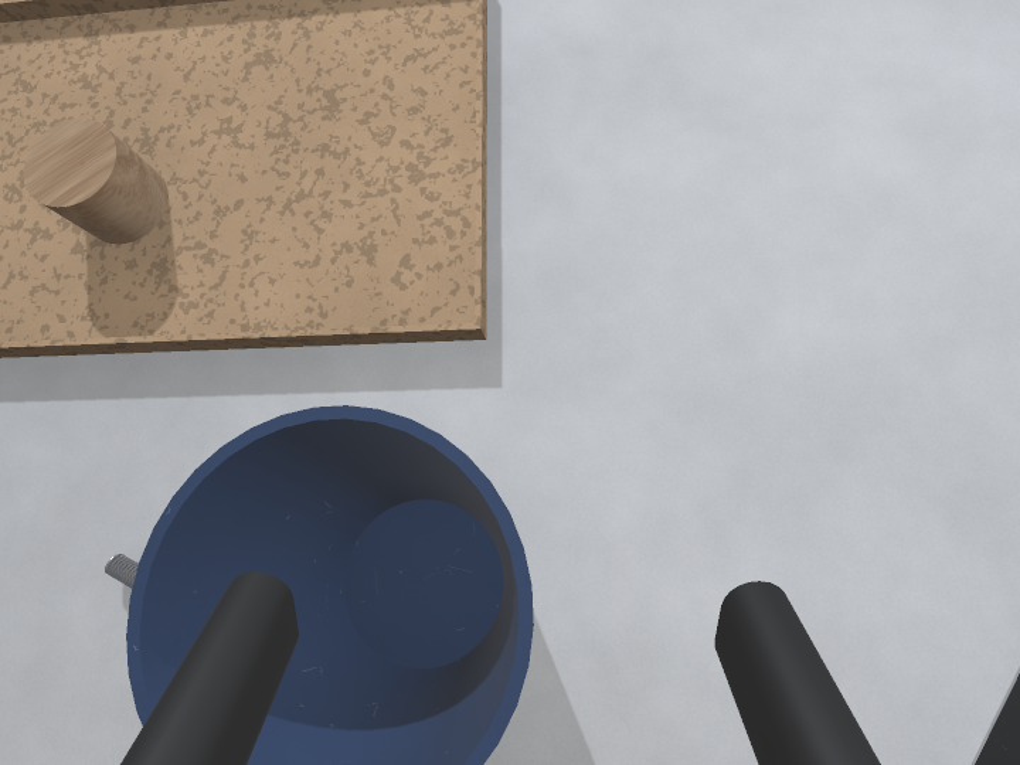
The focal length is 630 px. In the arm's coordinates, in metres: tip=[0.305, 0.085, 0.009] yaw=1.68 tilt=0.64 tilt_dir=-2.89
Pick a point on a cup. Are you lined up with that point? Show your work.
Cup: pixel (354, 587)
Where the gripper would land, going straight down: (515, 603)
Offset right in the picture ≈ -0.062 m
Offset up in the picture ≈ -0.003 m
Picture right, in the arm's axes = (cos(yaw), sin(yaw)) = (cos(1.68), sin(1.68)) = (-0.109, 0.994)
Picture up, in the arm's axes = (-sin(yaw), cos(yaw)) = (-0.994, -0.109)
Move = offset right × picture right + offset up × picture up = -0.062 × (-0.109, 0.994) + (-0.003) × (-0.994, -0.109) = (0.010, -0.061) m
Goal = tip + move = (0.305, 0.085) + (0.010, -0.061) = (0.315, 0.024) m
Distance to move = √(0.010² + (-0.061)²) = 0.062 m
Lined up (within 0.02 m)? 0.062 ≥ 0.02, so no
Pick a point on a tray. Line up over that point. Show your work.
Tray: pixel (257, 172)
Where the gripper would land, going straight down: (515, 603)
Offset right in the picture ≈ -0.115 m
Offset up in the picture ≈ 0.156 m
Picture right, in the arm's axes = (cos(yaw), sin(yaw)) = (cos(1.68), sin(1.68)) = (-0.109, 0.994)
Picture up, in the arm's axes = (-sin(yaw), cos(yaw)) = (-0.994, -0.109)
Move = offset right × picture right + offset up × picture up = -0.115 × (-0.109, 0.994) + 0.156 × (-0.994, -0.109) = (-0.143, -0.131) m
Goal = tip + move = (0.305, 0.085) + (-0.143, -0.131) = (0.162, -0.046) m
Distance to move = √((-0.143)² + (-0.131)²) = 0.194 m
Already lined up (within 0.02 m)? 0.194 ≥ 0.02, so no
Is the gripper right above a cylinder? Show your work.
Cylinder: pixel (95, 182)
Where the gripper would land, going straight down: (515, 603)
Offset right in the picture ≈ -0.158 m
Offset up in the picture ≈ 0.136 m
Picture right, in the arm's axes = (cos(yaw), sin(yaw)) = (cos(1.68), sin(1.68)) = (-0.109, 0.994)
Picture up, in the arm's axes = (-sin(yaw), cos(yaw)) = (-0.994, -0.109)
Move = offset right × picture right + offset up × picture up = -0.158 × (-0.109, 0.994) + 0.136 × (-0.994, -0.109) = (-0.118, -0.172) m
Goal = tip + move = (0.305, 0.085) + (-0.118, -0.172) = (0.187, -0.087) m
Distance to move = √((-0.118)² + (-0.172)²) = 0.209 m
Lined up (within 0.02 m)? 0.209 ≥ 0.02, so no
